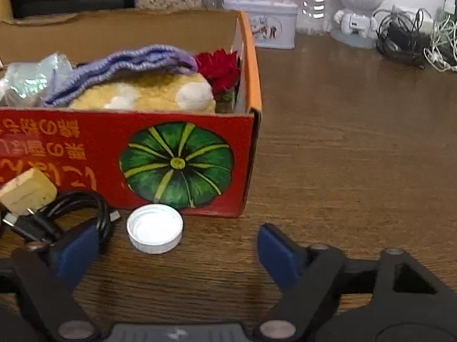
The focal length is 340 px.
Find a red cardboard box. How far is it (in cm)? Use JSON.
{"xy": [67, 147], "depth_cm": 17.9}
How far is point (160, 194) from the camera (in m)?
0.192
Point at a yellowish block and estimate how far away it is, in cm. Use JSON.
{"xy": [26, 191], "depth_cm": 18.6}
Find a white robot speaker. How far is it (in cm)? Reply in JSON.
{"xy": [360, 4], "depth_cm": 45.8}
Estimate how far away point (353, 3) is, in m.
0.464
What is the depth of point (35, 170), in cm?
18.8
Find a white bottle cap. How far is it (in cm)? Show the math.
Location: (155, 228)
Edge pixels: (125, 229), (183, 229)
Apparent span = 183 - 125 = 58 px
Real span ≈ 3.1 cm
Distance from the camera = focal length * real span / apparent span = 340 * 3.1 / 58 = 18.2 cm
